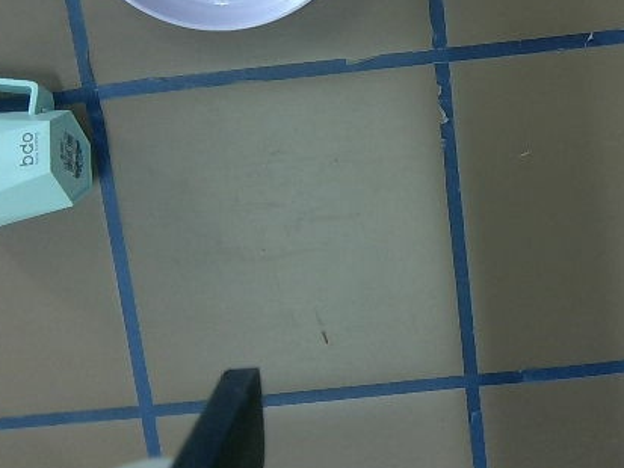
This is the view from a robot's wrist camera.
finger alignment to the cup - left 10.4 in, up 0.2 in
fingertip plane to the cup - 10.5 in
